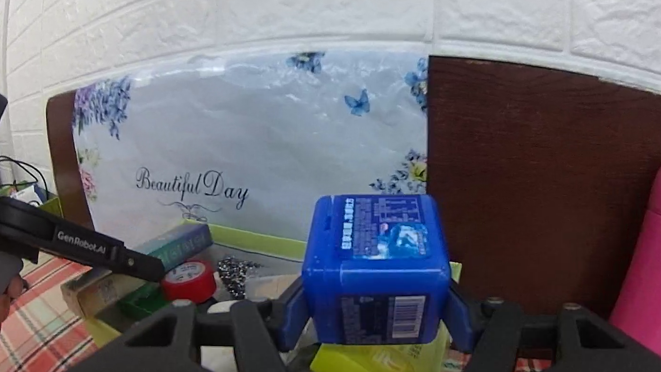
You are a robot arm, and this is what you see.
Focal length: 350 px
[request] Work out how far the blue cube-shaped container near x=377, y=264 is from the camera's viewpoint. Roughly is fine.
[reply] 4in, roughly.
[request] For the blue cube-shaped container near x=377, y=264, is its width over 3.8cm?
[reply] Yes.
